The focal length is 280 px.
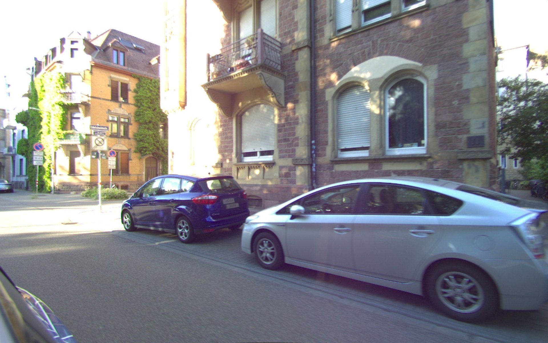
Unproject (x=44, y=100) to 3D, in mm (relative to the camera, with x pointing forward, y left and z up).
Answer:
(27402, 21630, 6561)

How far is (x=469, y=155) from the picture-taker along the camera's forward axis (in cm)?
601

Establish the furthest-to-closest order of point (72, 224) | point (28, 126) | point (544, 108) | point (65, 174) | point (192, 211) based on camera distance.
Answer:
point (28, 126) → point (65, 174) → point (544, 108) → point (72, 224) → point (192, 211)

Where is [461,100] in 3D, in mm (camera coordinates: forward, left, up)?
(6170, -4156, 1472)

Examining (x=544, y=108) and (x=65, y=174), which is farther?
(x=65, y=174)

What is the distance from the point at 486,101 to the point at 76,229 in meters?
11.3

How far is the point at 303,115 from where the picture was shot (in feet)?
27.8

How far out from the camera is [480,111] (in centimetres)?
594

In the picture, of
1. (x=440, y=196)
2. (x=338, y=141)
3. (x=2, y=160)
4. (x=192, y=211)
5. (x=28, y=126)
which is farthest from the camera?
(x=2, y=160)

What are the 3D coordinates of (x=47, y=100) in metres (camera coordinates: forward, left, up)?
(25.95, 20.27, 6.19)

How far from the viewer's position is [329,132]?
26.9 ft

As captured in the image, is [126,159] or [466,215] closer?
[466,215]

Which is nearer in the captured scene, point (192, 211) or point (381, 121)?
point (192, 211)

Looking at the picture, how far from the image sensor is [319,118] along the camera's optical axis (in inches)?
333

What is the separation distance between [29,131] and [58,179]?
1237cm

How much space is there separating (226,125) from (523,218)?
30.0ft

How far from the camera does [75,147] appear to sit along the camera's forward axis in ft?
83.5

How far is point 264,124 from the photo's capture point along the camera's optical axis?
9.82 metres

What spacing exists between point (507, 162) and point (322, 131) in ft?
14.3

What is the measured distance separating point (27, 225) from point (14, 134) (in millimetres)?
41290

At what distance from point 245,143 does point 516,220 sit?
8.35 meters

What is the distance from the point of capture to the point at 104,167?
26360 millimetres

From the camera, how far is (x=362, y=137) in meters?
7.82
